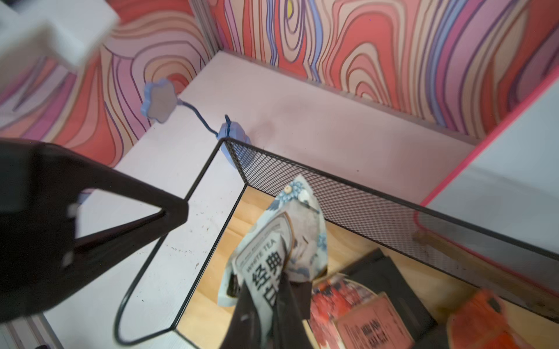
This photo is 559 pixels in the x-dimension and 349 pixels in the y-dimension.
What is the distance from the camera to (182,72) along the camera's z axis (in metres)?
0.567

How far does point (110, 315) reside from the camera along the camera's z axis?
13.84 inches

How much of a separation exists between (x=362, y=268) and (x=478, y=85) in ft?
1.273

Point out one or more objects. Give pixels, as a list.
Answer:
- mesh back panel [348, 205]

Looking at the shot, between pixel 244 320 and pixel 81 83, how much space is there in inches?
22.49

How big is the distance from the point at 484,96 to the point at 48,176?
1.826 ft

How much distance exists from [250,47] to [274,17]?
13.2cm

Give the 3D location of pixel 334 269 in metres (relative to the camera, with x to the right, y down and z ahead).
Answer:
(0.062, 0.087, 0.191)

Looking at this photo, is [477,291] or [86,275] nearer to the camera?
[86,275]

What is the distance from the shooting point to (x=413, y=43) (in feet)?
1.143

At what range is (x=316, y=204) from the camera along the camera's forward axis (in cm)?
9.8

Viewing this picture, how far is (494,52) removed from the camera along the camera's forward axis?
0.302m

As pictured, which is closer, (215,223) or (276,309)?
(276,309)

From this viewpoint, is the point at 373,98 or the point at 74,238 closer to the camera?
the point at 74,238

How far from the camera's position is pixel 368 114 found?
0.444 metres

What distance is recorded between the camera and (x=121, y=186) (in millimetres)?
113

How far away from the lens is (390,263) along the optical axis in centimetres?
18.3

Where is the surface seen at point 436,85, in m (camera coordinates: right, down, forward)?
(0.319, -0.159, 0.375)
